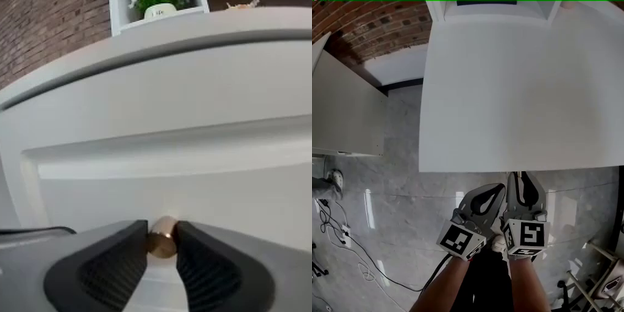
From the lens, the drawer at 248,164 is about 9.9 cm away.
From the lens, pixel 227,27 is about 8.3 cm away.
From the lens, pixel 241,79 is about 8.8 cm away.
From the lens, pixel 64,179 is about 13.0 cm away.
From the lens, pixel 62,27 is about 77.6 cm away.
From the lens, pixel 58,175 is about 13.4 cm away.
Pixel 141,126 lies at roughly 10.6 cm from the camera.
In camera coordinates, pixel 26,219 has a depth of 16.3 cm.
